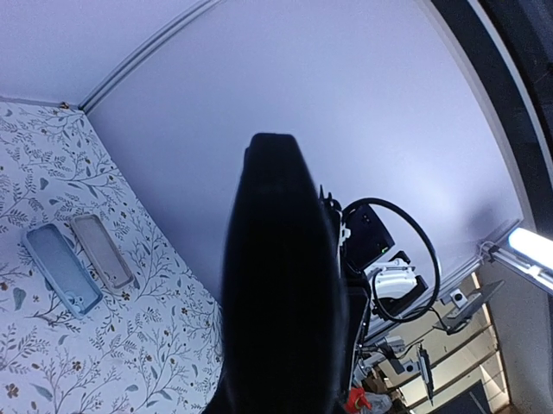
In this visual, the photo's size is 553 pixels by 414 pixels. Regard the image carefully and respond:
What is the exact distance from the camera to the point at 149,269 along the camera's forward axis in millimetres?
571

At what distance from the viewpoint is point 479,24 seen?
5.107 ft

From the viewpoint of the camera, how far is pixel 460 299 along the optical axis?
2.457 feet

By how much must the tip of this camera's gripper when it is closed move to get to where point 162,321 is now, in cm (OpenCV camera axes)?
(-21.2, 17.2, 40.6)

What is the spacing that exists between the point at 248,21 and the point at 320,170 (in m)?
0.43

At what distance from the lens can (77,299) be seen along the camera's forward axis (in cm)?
35.0

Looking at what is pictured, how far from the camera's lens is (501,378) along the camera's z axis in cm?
357.8

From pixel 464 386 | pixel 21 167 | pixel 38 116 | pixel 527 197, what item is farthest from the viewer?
pixel 464 386

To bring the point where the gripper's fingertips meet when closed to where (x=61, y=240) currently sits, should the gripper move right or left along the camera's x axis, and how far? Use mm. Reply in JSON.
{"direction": "left", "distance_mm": 336}

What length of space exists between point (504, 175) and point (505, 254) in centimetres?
24.9

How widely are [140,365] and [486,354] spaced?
5507mm

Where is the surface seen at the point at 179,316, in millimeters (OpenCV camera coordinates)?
(-196, 234, 559)

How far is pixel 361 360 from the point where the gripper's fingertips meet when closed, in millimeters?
1518

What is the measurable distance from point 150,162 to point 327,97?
0.48 metres

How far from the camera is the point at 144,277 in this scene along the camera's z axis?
1.767ft

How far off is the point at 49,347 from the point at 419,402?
5.06m

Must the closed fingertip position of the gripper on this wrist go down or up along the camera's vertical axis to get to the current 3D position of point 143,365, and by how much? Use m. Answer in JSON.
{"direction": "down", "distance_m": 0.205}

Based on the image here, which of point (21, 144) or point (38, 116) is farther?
point (38, 116)

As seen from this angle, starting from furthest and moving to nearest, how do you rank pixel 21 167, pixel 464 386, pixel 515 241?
pixel 464 386, pixel 515 241, pixel 21 167

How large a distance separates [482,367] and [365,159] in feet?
17.31

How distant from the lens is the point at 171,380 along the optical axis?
0.42 meters

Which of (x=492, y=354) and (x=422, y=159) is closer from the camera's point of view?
(x=422, y=159)

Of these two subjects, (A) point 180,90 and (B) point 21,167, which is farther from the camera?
(A) point 180,90

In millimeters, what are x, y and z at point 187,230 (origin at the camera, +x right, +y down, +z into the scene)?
(-225, 73, 750)

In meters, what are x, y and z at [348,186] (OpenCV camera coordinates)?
(0.188, -0.041, 0.726)

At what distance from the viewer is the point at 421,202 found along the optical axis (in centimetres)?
73.3

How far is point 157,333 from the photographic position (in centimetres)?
46.7
